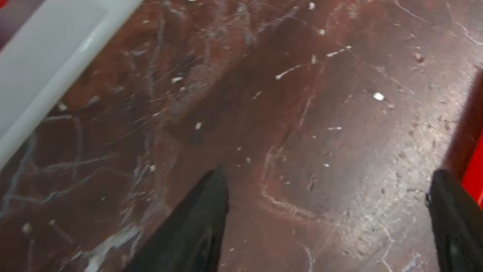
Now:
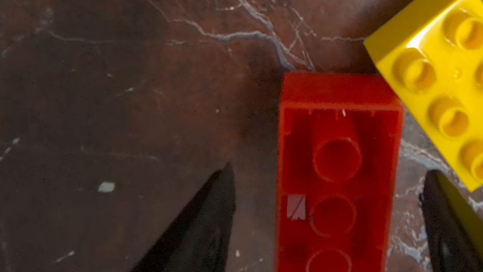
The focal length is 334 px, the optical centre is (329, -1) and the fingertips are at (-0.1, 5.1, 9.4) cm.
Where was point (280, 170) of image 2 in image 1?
out of view
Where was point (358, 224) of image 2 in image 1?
out of view
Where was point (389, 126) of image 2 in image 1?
out of view
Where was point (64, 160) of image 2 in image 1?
[365, 70]
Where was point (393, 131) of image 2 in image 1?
out of view
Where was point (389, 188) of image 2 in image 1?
out of view
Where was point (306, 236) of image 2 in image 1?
out of view
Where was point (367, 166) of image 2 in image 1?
out of view
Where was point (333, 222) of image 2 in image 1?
out of view
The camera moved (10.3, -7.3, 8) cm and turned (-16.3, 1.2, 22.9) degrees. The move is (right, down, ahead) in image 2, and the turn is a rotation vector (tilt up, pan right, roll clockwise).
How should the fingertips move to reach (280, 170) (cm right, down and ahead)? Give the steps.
Match in image 1: out of view, so can't triangulate
Depth by eye ≈ 8.7 cm
Right of the camera ≈ -1.3 cm
Down from the camera ≈ 4.2 cm
From the fingertips = (right, down, depth) - fingertips = (-1.3, 4.2, 8.7) - (-0.1, 5.1, 9.4) = (-1.2, -0.9, -0.7) cm
Between the fingers? maybe
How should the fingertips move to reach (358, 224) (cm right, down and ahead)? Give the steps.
Match in image 1: out of view, so can't triangulate
Depth by eye ≈ 9.6 cm
Right of the camera ≈ 0.9 cm
Down from the camera ≈ 6.1 cm
From the fingertips = (right, down, depth) - fingertips = (0.9, 6.1, 9.6) - (-0.1, 5.1, 9.4) = (1.0, 1.0, 0.2) cm
Between the fingers? yes
